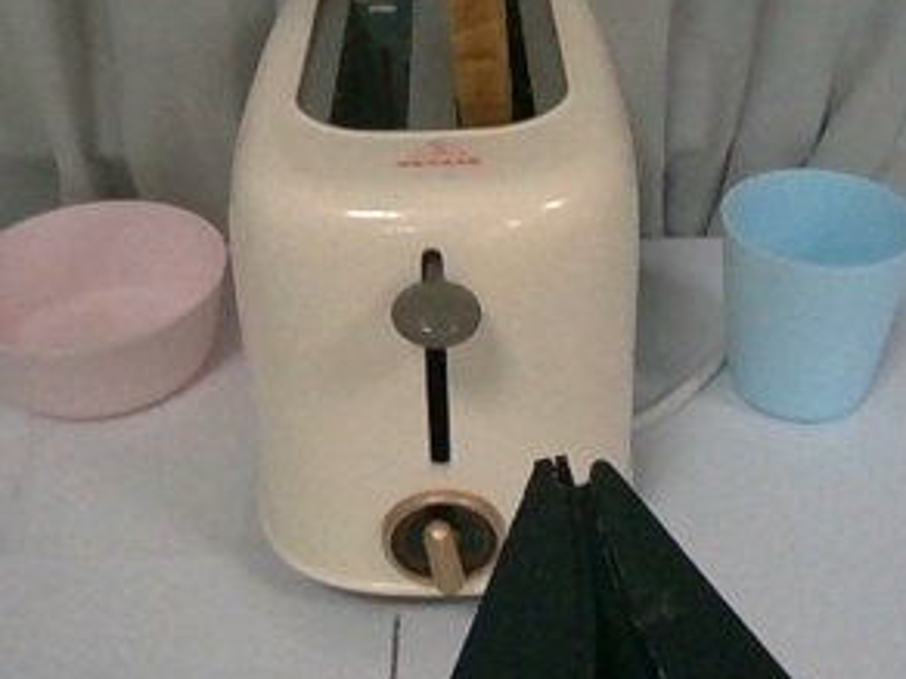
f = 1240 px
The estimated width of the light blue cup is 6.4 centimeters.
